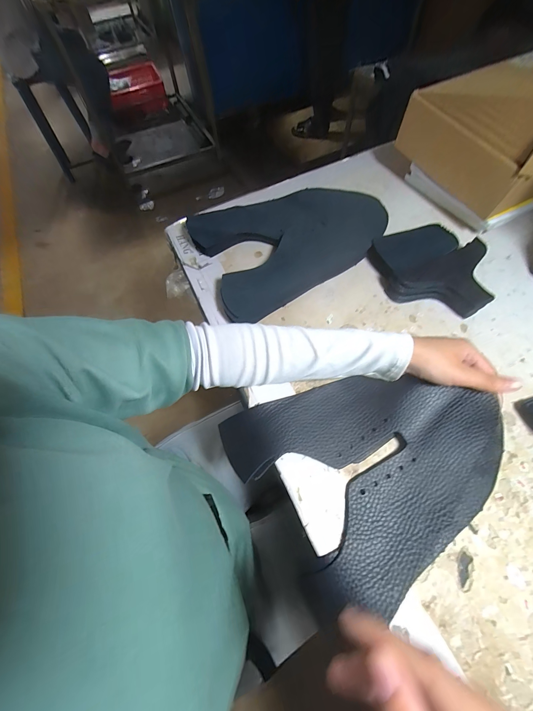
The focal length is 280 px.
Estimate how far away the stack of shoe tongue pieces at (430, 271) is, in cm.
40.0
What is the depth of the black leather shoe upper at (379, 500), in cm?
29.8
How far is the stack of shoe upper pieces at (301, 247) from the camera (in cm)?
43.9
